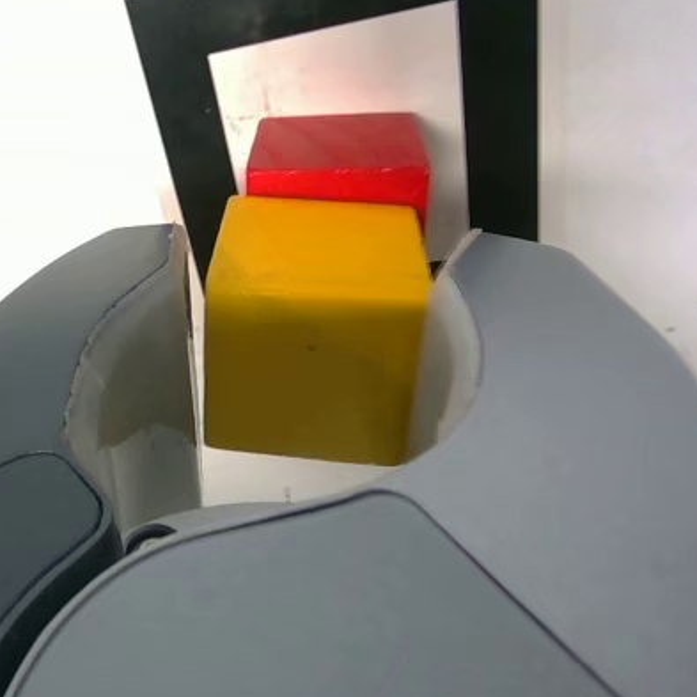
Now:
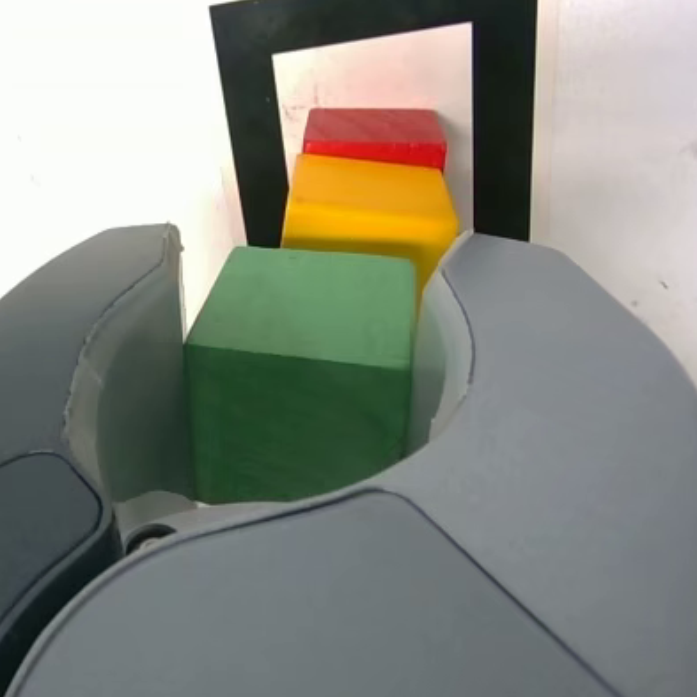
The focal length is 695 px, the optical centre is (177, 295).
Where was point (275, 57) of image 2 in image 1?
[212, 58]
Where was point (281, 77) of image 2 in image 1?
[221, 82]
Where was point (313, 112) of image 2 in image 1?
[263, 124]
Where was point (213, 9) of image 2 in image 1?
[131, 2]
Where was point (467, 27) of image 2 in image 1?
[450, 7]
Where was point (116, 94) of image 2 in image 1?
[24, 113]
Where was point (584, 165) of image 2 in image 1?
[603, 169]
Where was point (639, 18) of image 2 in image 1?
out of view
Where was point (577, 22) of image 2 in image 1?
out of view
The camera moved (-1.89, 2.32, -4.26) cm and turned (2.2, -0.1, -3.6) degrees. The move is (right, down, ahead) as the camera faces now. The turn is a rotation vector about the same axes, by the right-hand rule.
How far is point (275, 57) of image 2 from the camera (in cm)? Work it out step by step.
Match in image 1: (212, 58)
Lens distortion: small
With the camera's turn undone = (212, 58) rotated by (-2.2, 0.1, 3.6) degrees = (227, 90)
Parallax in x = 227 - 275 = -48 px
Pixels from centre = 227 - 177 = 50 px
Depth = (focal length · move right - pixels from centre · move ahead) / parallax = (695 · (-1.89) - 50 · (-4.26)) / (-48) = (-1313.55 - (-213)) / (-48) = -1100.55 / (-48) = 22.9 cm
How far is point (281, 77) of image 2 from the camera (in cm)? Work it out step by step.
Match in image 1: (221, 82)
Lens distortion: small
With the camera's turn undone = (221, 82) rotated by (-2.2, 0.1, 3.6) degrees = (234, 114)
Parallax in x = 234 - 281 = -47 px
Pixels from centre = 234 - 177 = 57 px
Depth = (focal length · move right - pixels from centre · move ahead) / parallax = (695 · (-1.89) - 57 · (-4.26)) / (-47) = (-1313.55 - (-242.82)) / (-47) = -1070.73 / (-47) = 22.8 cm
